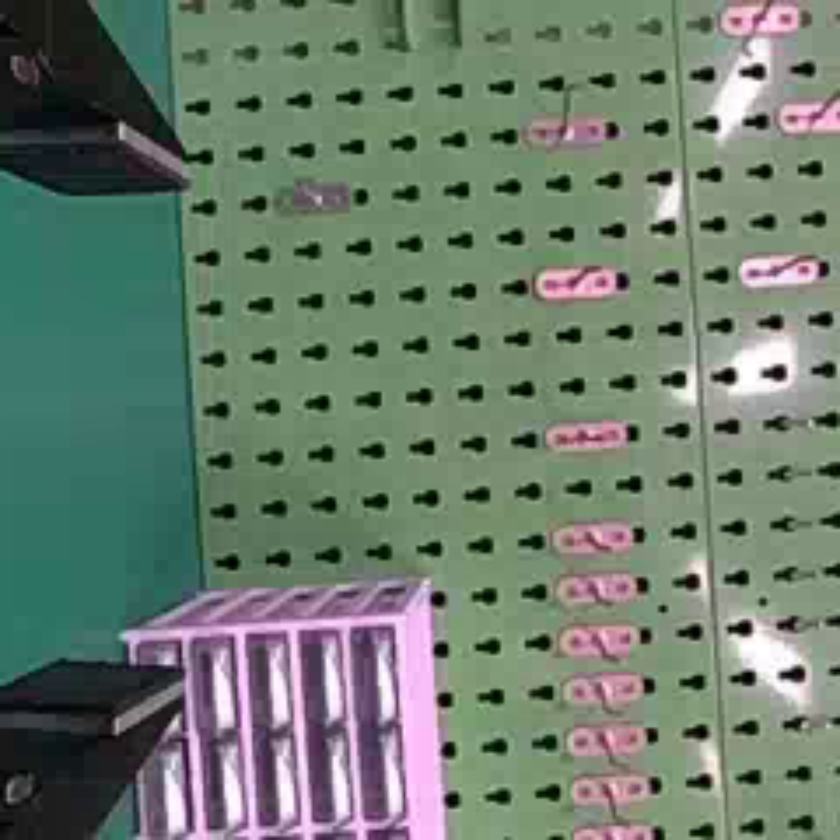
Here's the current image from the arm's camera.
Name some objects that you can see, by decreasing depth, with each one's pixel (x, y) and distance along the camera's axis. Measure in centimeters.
1. pink pegboard hook: [607, 435]; 74.3 cm
2. pink pegboard hook: [757, 271]; 74.1 cm
3. pink pegboard hook: [551, 134]; 73.9 cm
4. pink pegboard hook: [600, 740]; 73.9 cm
5. pink pegboard hook: [617, 789]; 73.7 cm
6. pink pegboard hook: [596, 537]; 73.6 cm
7. pink pegboard hook: [614, 691]; 73.6 cm
8. pink pegboard hook: [579, 589]; 73.6 cm
9. pink pegboard hook: [586, 642]; 73.6 cm
10. pink pegboard hook: [586, 281]; 73.4 cm
11. pink drawer organizer: [313, 712]; 58.1 cm

